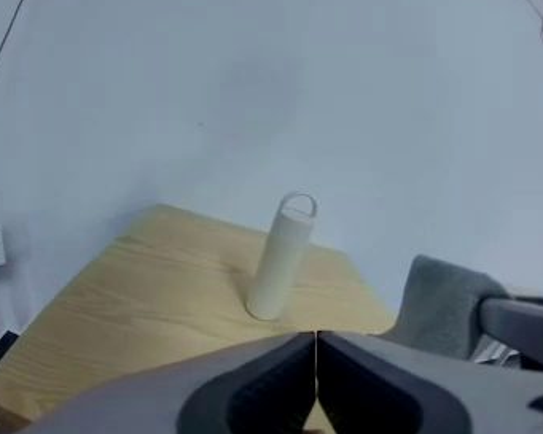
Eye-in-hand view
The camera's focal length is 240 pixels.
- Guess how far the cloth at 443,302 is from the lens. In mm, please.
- 137 millimetres
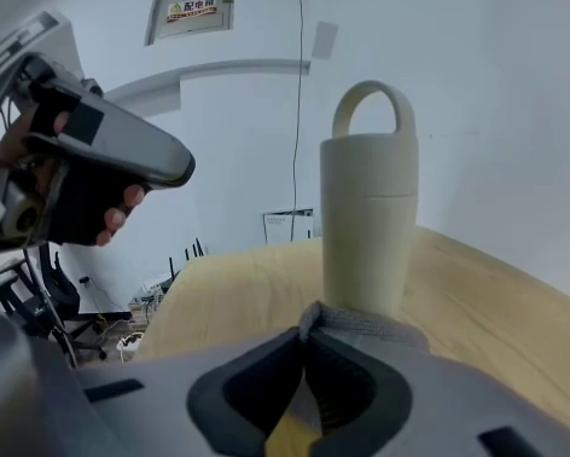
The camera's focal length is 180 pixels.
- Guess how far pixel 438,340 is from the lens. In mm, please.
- 128 millimetres
